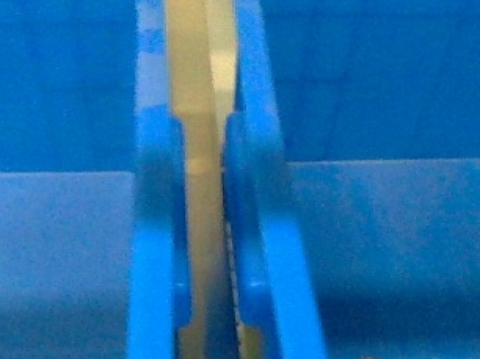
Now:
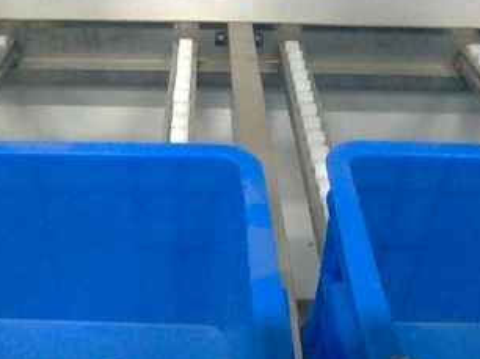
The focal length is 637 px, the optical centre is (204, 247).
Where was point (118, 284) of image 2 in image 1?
[24, 131]
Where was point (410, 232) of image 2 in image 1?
[329, 63]
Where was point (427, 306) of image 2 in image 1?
[352, 144]
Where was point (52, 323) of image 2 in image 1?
out of view
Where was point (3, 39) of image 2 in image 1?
out of view
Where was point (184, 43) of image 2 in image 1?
out of view
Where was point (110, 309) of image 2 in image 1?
[20, 159]
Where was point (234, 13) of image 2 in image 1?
out of view
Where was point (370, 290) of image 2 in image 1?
[265, 116]
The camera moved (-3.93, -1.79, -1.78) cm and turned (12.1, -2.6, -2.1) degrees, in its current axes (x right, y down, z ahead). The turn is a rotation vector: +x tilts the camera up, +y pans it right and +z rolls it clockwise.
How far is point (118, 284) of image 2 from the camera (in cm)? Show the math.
In image 1: (24, 131)
Lens distortion: small
With the camera's turn undone = (24, 131) rotated by (-12.1, 2.6, 2.1) degrees = (59, 262)
Shift in x = 59 - 118 = -59 px
Pixels from centre = 59 - 204 = -145 px
Depth = (focal length * move right - pixels from centre * move ahead) / shift = (637 * (-3.93) - (-145) * (-1.78)) / (-59) = (-2503.41 - 258.1) / (-59) = -2761.51 / (-59) = 46.8 cm
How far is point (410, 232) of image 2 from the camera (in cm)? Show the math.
In image 1: (329, 63)
Lens distortion: small
With the camera's turn undone = (329, 63) rotated by (-12.1, 2.6, 2.1) degrees = (358, 206)
Shift in x = 358 - 410 = -52 px
Pixels from centre = 358 - 204 = 154 px
Depth = (focal length * move right - pixels from centre * move ahead) / shift = (637 * (-3.93) - 154 * (-1.78)) / (-52) = (-2503.41 - (-274.12)) / (-52) = -2229.29 / (-52) = 42.9 cm
